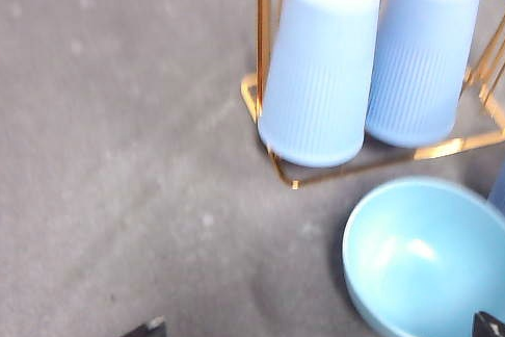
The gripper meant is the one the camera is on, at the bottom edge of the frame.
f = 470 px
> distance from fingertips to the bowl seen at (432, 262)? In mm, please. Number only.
236
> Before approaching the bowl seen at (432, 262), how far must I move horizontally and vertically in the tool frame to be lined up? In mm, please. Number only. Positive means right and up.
[81, -82]
